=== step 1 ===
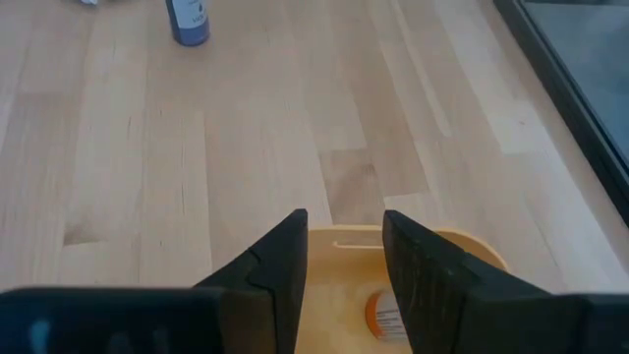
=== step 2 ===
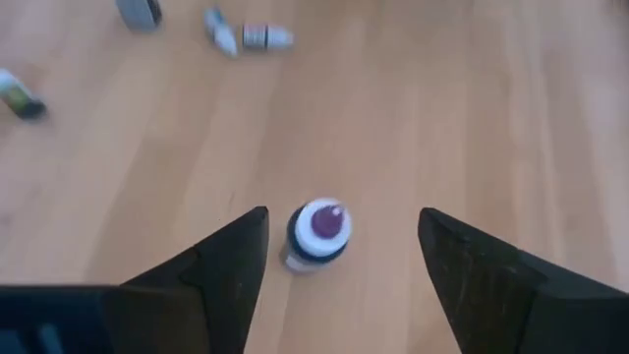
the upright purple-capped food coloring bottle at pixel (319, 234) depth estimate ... 162 mm
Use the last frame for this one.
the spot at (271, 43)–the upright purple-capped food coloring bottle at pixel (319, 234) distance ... 217 mm
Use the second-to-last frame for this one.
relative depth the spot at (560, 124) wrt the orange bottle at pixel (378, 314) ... 139 mm
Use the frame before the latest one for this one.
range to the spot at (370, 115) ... 308 mm
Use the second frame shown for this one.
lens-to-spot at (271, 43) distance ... 305 mm
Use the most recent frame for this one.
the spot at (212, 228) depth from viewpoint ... 242 mm
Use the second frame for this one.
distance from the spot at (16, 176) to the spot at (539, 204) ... 436 mm
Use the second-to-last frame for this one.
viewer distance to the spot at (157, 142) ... 256 mm
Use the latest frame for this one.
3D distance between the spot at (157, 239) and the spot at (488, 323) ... 224 mm
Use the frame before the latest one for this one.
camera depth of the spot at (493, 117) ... 339 mm
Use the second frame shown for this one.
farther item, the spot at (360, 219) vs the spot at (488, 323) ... the spot at (360, 219)
